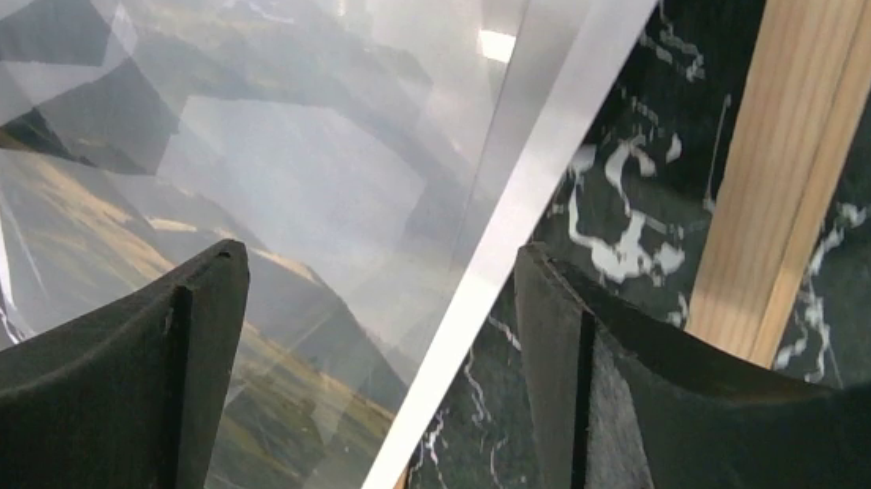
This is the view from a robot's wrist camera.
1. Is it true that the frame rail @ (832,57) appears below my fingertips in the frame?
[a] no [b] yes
a
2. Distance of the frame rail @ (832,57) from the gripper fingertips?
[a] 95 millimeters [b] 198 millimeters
a
